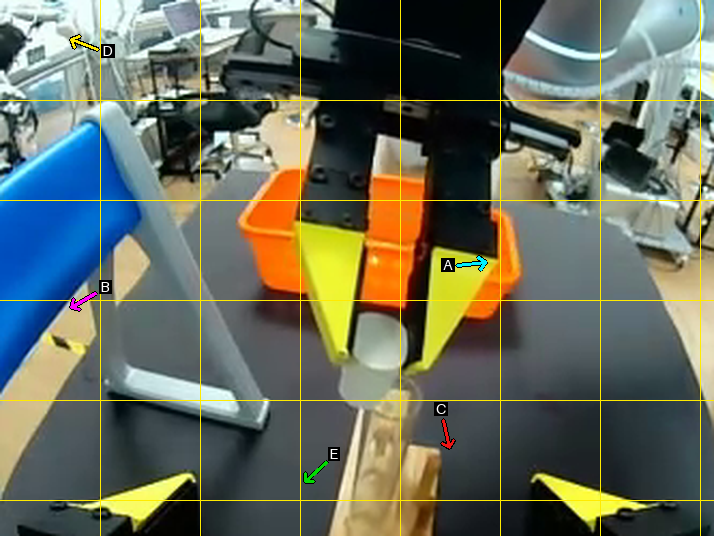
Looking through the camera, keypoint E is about 0.332 m away.
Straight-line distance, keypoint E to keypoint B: 1.697 m.
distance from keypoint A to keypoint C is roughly 0.246 m
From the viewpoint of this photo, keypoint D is 2.010 m away.
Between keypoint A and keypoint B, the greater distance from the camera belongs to keypoint B.
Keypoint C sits 0.362 m from the camera.
